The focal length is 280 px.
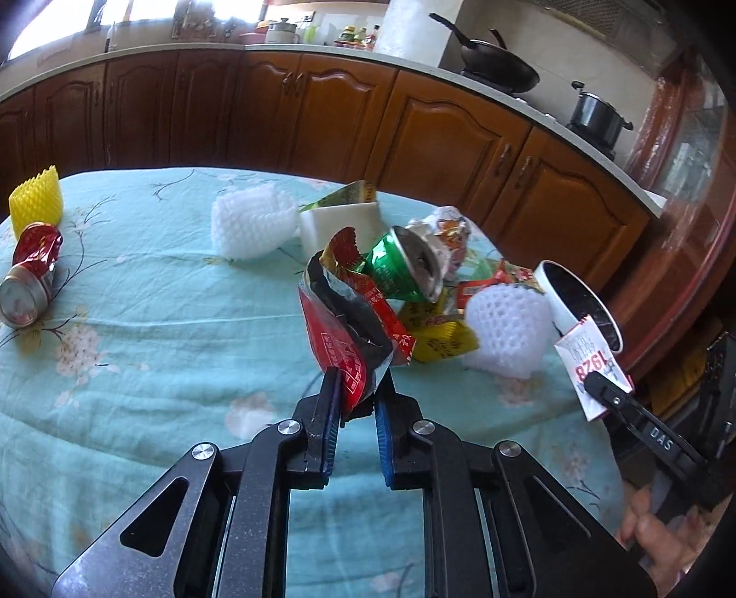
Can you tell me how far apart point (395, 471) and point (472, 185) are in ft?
2.904

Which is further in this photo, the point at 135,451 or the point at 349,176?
the point at 349,176

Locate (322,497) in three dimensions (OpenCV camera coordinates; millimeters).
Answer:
(-17, 104, 125)

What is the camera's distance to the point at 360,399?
0.309 feet

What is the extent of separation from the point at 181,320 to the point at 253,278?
0.073m

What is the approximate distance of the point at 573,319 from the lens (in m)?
0.284

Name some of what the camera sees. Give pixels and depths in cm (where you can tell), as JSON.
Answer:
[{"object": "crushed red can", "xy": [30, 276]}, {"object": "teal floral cloth", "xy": [161, 368], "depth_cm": 14.8}, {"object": "yellow foam net", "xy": [37, 203]}, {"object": "crushed green can", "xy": [405, 267], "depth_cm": 13.8}, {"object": "wok", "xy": [497, 65]}, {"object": "torn red snack wrapper", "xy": [345, 322], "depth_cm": 10.5}]

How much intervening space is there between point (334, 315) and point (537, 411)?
21.3 centimetres

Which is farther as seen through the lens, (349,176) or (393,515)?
(349,176)

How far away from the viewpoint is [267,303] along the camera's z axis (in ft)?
0.706

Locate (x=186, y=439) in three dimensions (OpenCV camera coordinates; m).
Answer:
(-0.093, 0.076, 0.124)

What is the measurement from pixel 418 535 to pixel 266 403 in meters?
0.121

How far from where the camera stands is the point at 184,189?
306 mm

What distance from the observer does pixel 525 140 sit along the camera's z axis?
1.970 ft

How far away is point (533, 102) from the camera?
33.87 inches

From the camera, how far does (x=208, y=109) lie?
41.49 inches

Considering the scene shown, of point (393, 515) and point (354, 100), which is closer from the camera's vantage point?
point (393, 515)

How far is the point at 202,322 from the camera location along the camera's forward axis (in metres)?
0.184
